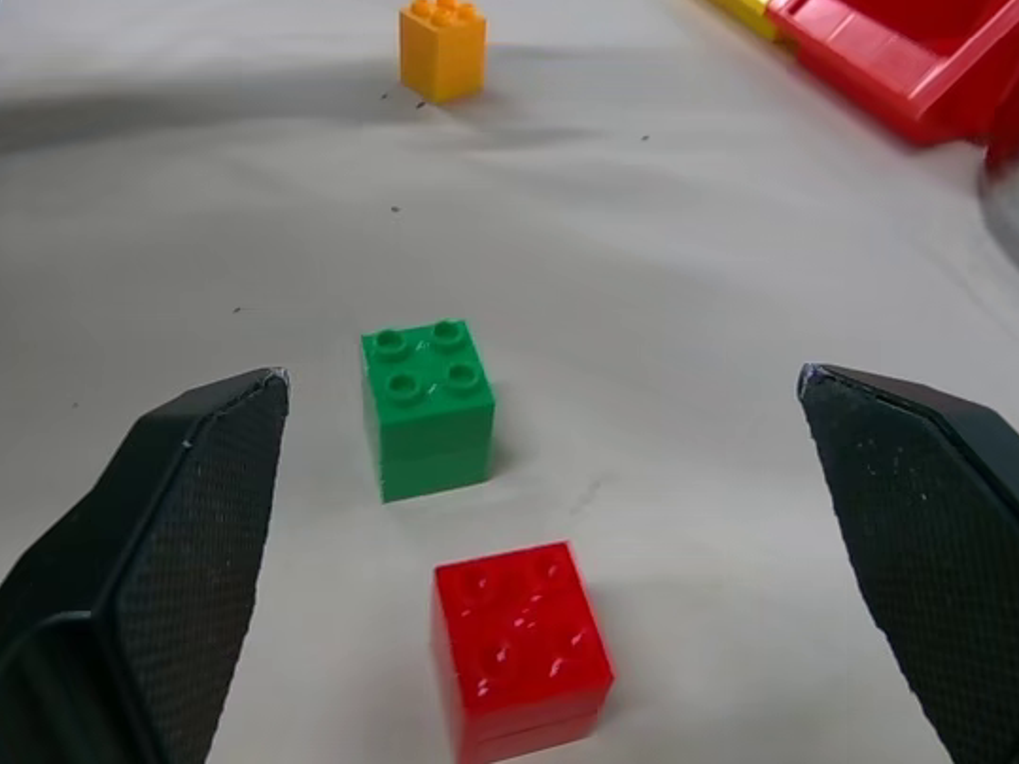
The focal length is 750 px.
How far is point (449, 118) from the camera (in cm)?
35.3
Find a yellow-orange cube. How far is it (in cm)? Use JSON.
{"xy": [443, 34], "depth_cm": 33.8}
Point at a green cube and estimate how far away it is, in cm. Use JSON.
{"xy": [428, 394], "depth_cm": 19.7}
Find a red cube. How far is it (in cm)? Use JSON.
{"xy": [518, 651], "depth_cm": 15.1}
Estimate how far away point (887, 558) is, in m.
0.082
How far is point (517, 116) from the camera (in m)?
0.359
